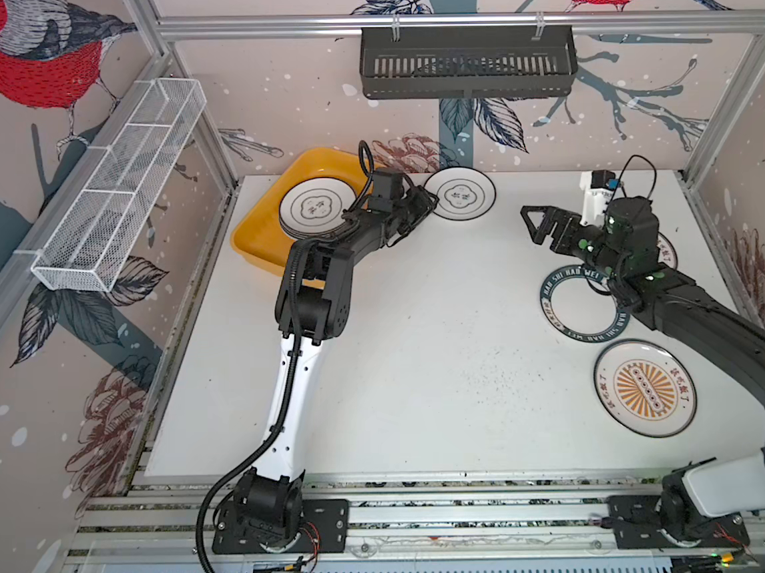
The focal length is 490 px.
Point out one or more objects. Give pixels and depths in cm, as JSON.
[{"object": "black hanging wire basket", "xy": [426, 63], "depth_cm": 107.1}]
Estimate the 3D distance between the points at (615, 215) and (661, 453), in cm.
45.3
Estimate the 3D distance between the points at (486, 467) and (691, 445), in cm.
35.3
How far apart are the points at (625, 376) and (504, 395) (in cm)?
22.7
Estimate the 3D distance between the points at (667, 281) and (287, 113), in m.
0.874
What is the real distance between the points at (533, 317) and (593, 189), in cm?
33.0
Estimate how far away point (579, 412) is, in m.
0.855
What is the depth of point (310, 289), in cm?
69.7
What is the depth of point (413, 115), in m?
1.142
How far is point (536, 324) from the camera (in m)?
0.968
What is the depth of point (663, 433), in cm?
82.5
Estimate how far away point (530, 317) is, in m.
0.976
